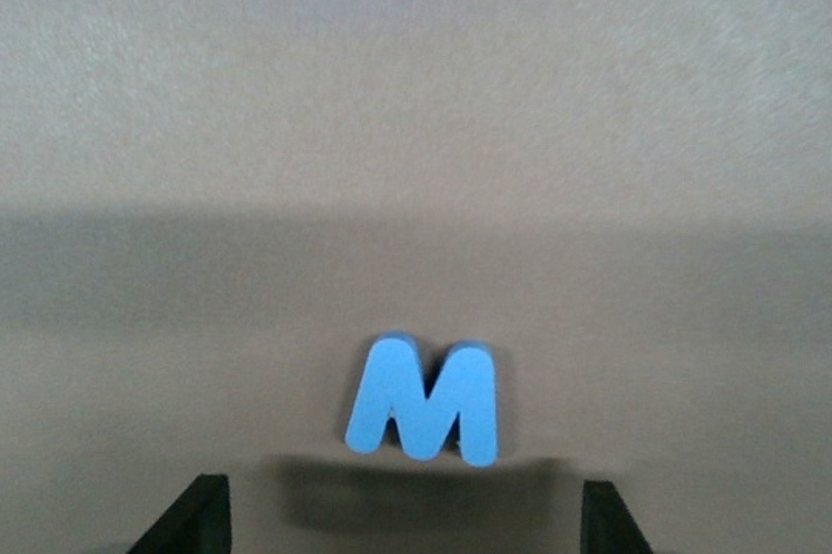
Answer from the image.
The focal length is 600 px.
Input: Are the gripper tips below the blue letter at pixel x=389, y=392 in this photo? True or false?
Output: true
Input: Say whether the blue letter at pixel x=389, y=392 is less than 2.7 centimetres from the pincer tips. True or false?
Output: false
